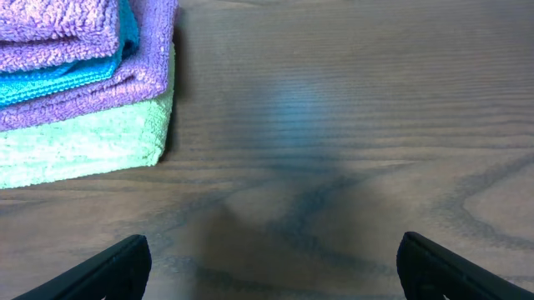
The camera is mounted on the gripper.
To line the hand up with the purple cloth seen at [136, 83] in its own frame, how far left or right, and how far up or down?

83 millimeters left, 35 millimeters up

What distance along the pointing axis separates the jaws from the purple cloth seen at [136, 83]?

101 millimeters

